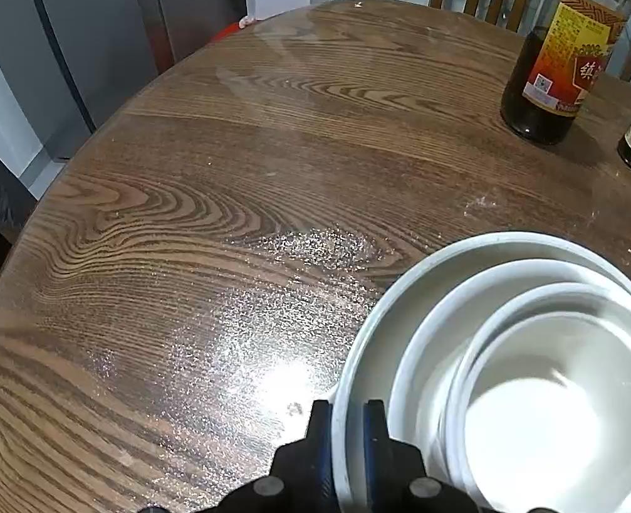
The camera depth at the round wooden table at pixel (204, 232) is 0.226m.
Seen from the camera, the large vinegar bottle at pixel (563, 44) lies at a depth of 0.193m.
The straight-line distance between the round wooden table at pixel (204, 232) and the large vinegar bottle at pixel (563, 44) is 0.267m.
The direct distance between pixel (476, 223) and pixel (371, 465) works out to 0.184m.
Along the camera's viewing axis, pixel (371, 465) is 0.081m out.
